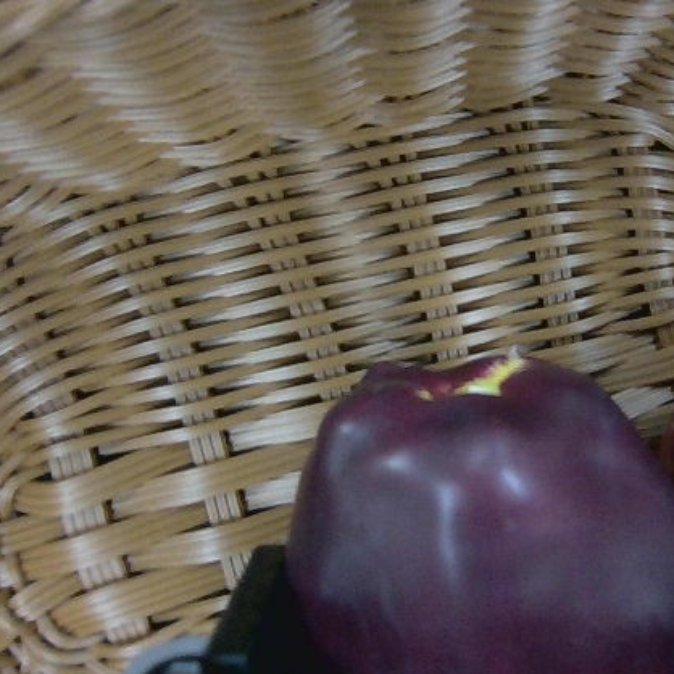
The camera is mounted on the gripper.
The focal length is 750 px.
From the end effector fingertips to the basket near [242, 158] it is 109 mm.
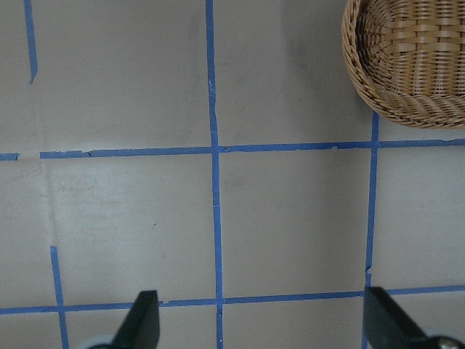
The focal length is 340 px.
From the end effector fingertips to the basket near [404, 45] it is 444 mm.
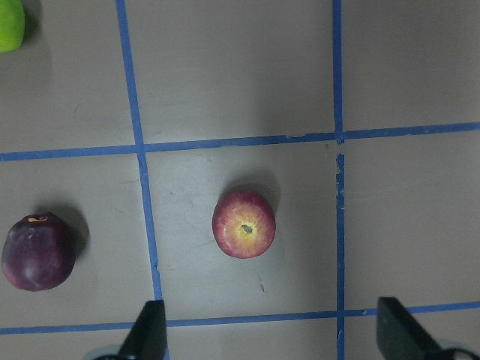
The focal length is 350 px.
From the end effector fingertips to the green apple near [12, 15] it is 378 mm.
